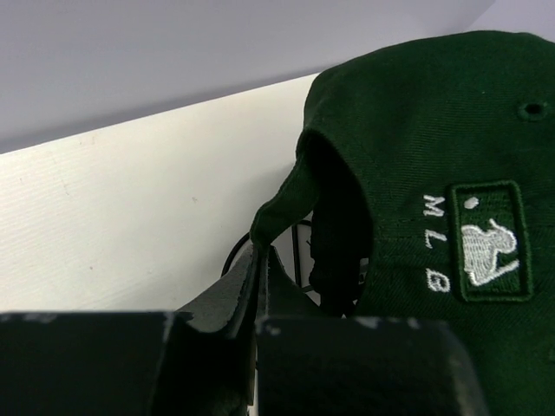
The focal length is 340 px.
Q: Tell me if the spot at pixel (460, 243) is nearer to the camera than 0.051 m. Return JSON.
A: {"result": false}
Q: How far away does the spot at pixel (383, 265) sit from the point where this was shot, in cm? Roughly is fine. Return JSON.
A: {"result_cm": 9}
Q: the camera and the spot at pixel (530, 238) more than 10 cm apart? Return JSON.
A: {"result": false}
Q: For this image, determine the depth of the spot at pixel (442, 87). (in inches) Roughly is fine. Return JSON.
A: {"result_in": 4}
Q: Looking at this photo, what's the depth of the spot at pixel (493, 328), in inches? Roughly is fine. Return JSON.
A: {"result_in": 3}
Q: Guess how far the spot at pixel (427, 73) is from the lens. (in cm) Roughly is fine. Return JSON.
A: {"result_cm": 10}
